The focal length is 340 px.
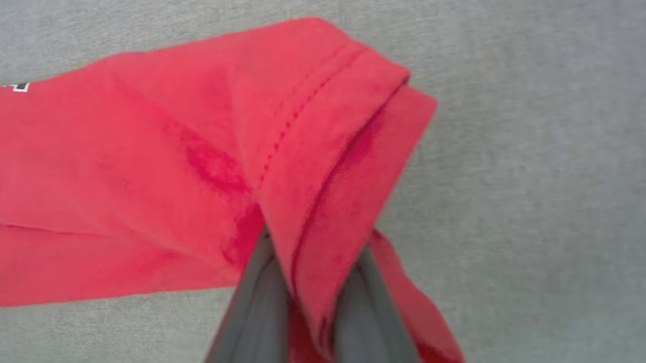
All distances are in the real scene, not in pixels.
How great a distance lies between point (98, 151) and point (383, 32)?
0.163m

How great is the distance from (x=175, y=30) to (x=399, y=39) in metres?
0.124

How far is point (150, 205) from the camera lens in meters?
0.167

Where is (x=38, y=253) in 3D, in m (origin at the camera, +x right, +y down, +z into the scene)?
(-0.175, 0.045, 0.197)

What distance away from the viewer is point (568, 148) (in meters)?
0.159

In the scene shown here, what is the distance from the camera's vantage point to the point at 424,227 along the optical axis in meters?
0.171

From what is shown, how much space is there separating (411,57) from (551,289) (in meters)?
0.130

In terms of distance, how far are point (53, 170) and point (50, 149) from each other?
0.042 ft

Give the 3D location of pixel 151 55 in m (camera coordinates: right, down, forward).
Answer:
(-0.088, -0.065, 0.165)

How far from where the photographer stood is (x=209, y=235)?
160 millimetres

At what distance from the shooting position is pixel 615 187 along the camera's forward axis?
6.21 inches

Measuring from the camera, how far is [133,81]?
0.544ft

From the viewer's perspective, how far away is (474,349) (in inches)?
6.82

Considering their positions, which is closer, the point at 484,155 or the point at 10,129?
the point at 484,155

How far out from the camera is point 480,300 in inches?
6.72

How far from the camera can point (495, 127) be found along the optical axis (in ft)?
0.533

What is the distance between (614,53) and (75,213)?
0.285 m

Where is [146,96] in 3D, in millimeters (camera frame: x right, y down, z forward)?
(-90, -43, 164)

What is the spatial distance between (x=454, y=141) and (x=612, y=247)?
87 mm

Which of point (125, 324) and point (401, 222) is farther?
point (125, 324)

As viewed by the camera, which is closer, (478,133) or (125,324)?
(478,133)
